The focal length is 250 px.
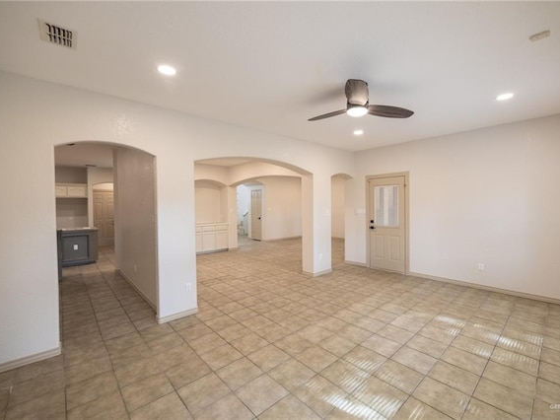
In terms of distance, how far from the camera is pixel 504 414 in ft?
6.01

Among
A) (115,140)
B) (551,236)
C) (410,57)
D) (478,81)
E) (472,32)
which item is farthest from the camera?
(551,236)

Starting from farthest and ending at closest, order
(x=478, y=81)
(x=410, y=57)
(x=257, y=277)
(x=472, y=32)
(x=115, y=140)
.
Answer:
(x=257, y=277)
(x=115, y=140)
(x=478, y=81)
(x=410, y=57)
(x=472, y=32)

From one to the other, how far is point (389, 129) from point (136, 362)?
4.88m

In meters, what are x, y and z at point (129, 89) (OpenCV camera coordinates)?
(-1.70, -1.37, 2.97)

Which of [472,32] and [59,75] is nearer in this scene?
[472,32]

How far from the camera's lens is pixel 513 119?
3.93m

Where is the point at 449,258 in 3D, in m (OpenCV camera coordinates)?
(3.37, 0.97, 4.92)

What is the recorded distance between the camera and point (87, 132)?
2977 millimetres

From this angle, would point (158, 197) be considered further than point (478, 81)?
Yes

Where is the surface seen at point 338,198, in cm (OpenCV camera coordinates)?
(280, -53, 1194)

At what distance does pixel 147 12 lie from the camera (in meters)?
1.79

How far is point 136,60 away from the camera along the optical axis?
239 cm

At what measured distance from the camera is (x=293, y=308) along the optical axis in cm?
387

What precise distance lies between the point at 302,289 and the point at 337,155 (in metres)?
3.21

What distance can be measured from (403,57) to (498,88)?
1.51 meters

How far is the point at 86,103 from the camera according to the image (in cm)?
297

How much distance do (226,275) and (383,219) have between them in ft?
12.7

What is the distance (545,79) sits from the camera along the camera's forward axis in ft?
8.61

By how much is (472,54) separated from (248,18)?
197 centimetres

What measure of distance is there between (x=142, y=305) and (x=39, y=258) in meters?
1.75

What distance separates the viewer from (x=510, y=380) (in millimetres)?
2187

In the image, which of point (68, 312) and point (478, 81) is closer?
point (478, 81)
